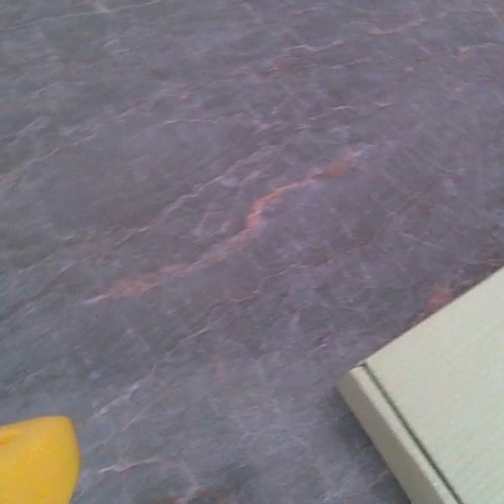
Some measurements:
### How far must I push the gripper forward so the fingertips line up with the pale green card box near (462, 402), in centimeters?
8.9 centimeters

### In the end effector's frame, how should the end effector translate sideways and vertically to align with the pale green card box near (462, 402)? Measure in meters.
0.061 meters to the right, 0.077 meters down

